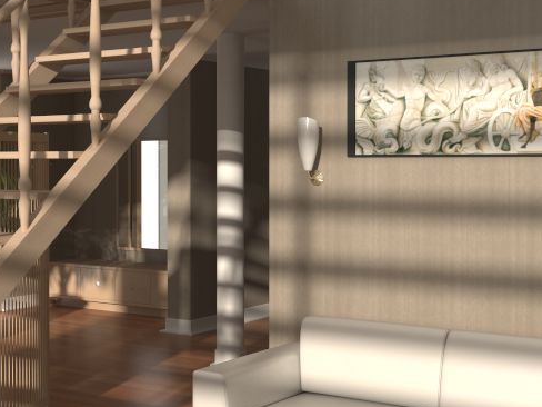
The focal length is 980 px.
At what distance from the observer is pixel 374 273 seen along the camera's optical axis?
5.05m

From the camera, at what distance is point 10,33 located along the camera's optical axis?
693cm

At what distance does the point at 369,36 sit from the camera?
501 cm

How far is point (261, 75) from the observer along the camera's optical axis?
9.37 meters

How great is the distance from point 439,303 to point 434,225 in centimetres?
38

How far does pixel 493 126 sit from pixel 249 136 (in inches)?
185

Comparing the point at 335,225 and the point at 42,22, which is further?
the point at 42,22

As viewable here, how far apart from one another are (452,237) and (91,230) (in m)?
6.31

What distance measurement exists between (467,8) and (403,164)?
2.65 feet

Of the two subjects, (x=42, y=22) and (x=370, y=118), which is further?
(x=42, y=22)

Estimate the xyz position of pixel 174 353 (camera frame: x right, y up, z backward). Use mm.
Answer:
(-749, -1160, -7653)

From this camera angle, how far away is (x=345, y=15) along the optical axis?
508cm

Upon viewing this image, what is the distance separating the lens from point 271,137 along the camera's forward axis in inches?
210

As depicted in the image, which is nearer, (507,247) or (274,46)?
(507,247)

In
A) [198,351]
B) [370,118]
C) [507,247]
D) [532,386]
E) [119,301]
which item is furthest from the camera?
[119,301]

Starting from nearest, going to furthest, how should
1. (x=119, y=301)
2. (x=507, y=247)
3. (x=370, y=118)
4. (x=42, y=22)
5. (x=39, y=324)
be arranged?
(x=507, y=247) < (x=370, y=118) < (x=39, y=324) < (x=42, y=22) < (x=119, y=301)

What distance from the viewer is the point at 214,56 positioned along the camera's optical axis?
27.9 ft

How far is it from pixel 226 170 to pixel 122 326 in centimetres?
249

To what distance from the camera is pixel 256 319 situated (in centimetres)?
929

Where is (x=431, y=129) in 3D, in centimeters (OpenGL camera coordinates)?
(78, 36, -484)

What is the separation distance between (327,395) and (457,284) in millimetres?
830

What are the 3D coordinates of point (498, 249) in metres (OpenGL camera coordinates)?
(1.06, -0.21, -4.71)

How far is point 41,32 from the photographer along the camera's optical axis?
6.89 m
